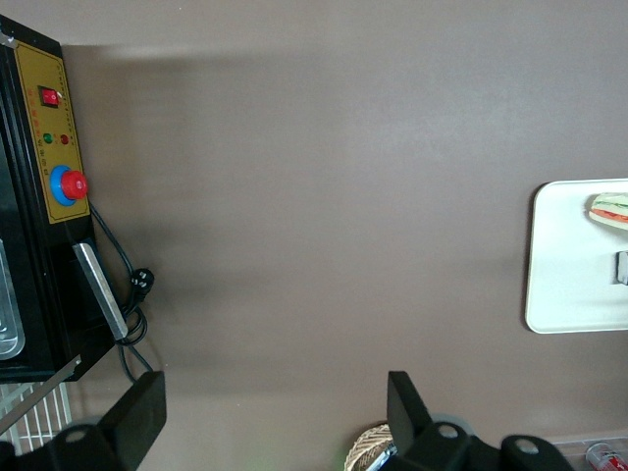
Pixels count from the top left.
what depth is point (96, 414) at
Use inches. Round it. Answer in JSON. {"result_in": 27}
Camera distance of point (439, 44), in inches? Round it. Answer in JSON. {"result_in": 22}
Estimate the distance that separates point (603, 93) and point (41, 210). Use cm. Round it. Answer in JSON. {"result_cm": 80}
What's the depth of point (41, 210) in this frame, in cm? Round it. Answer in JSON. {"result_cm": 47}
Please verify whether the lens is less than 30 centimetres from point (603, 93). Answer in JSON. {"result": false}
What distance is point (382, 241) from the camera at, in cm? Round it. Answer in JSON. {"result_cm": 61}
